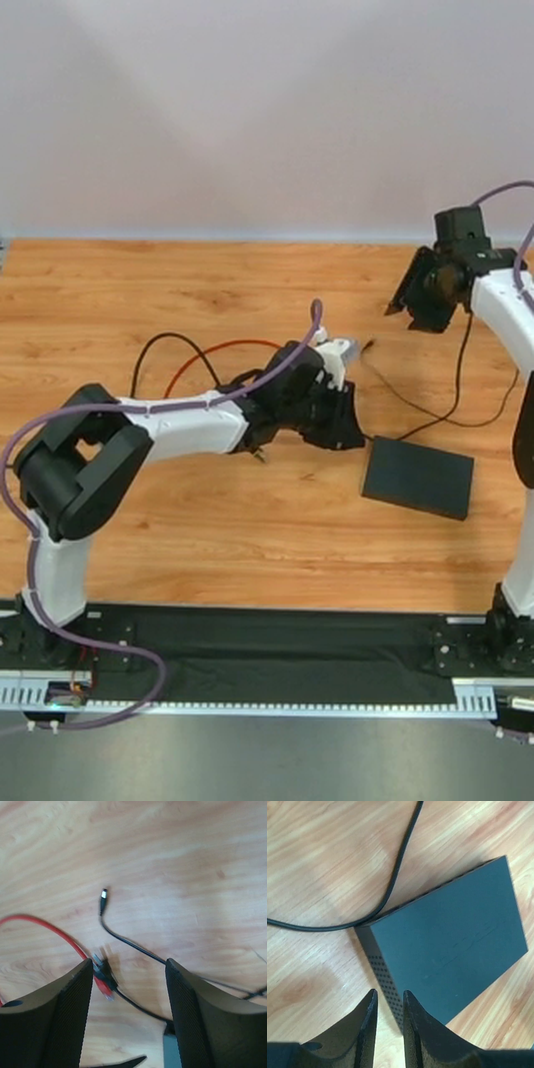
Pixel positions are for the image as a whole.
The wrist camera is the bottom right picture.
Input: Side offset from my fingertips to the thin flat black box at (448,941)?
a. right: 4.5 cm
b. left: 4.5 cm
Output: a
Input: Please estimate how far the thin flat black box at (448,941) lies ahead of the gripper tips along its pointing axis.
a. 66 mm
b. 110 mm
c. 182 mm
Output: a
